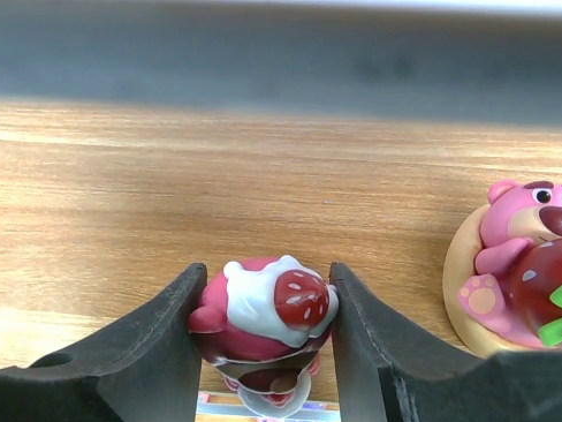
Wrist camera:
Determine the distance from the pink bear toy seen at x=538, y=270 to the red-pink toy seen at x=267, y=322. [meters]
0.073 m.
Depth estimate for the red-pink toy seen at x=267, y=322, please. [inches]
4.4 in.
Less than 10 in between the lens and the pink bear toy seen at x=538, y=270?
Yes.
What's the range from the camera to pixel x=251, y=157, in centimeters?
19.6 cm.
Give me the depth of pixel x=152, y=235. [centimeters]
18.0 cm.
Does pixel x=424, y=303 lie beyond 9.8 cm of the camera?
Yes.
